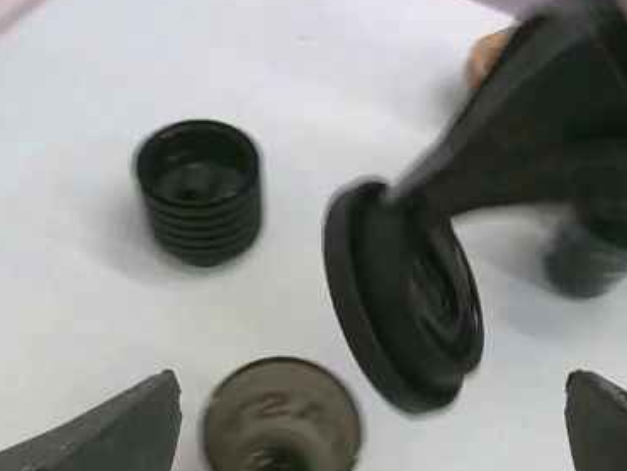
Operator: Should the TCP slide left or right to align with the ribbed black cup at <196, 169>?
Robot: left
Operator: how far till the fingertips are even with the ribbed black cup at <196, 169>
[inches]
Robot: about 12.2 inches
